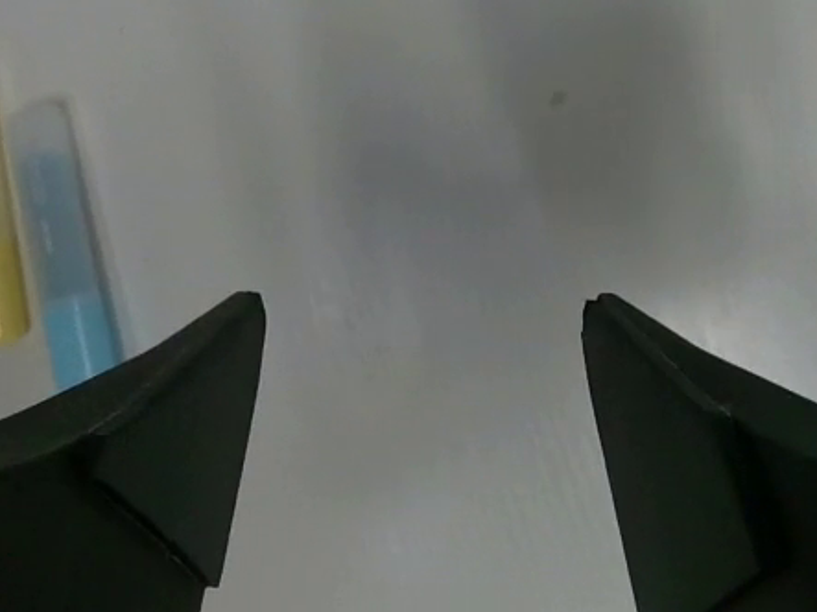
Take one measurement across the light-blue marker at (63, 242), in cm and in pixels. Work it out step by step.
Real size ≈ 2.6 cm
Endpoints: (30, 250), (95, 236)
Size in pixels = sqrt((95 - 30)^2 + (250 - 236)^2) = 66 px
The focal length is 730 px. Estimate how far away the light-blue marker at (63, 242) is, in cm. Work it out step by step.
Distance from the camera = focal length * real size / size in pixels = 730 * 2.6 / 66 = 28.8 cm
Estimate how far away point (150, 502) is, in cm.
9.0
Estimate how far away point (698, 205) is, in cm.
22.8
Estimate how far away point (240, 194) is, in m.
0.26
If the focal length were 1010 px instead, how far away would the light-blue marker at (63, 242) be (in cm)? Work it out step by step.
Distance from the camera = focal length * real size / size in pixels = 1010 * 2.6 / 66 = 39.8 cm
